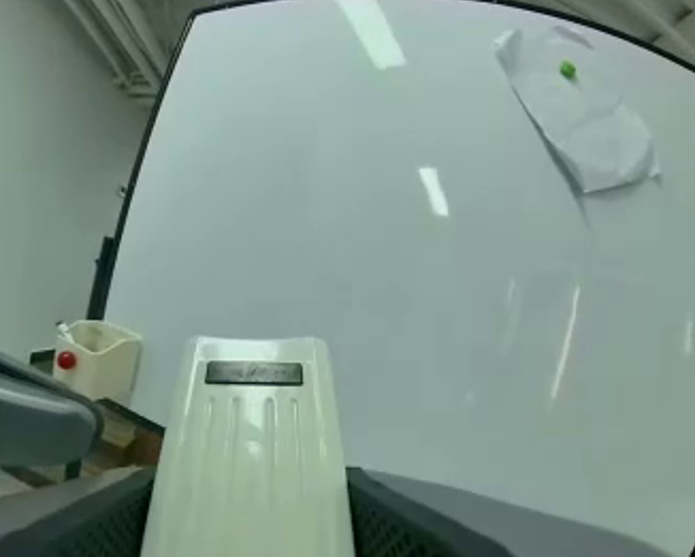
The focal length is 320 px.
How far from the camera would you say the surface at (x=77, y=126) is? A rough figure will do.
166 cm.
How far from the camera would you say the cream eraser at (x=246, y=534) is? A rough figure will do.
6 cm.
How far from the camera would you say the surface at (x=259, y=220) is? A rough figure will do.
50 cm.
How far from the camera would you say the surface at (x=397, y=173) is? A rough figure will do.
48 cm.
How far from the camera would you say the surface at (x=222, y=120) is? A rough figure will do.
54 cm.
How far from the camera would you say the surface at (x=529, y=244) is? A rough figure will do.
45 cm.
